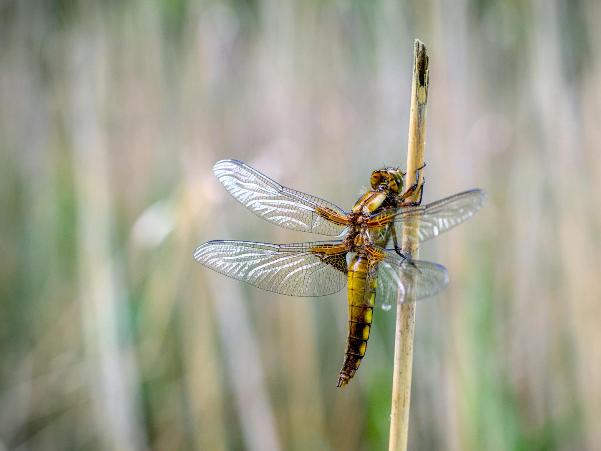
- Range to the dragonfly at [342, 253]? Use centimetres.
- I'd say 10.4 cm.
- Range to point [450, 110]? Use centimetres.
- I'd say 11.9 cm.
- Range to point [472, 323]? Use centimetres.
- I'd say 11.1 cm.
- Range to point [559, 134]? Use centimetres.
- I'd say 13.2 cm.
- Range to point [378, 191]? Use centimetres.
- I'd say 10.8 cm.
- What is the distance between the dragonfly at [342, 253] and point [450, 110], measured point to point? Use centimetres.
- They're about 4.4 cm apart.
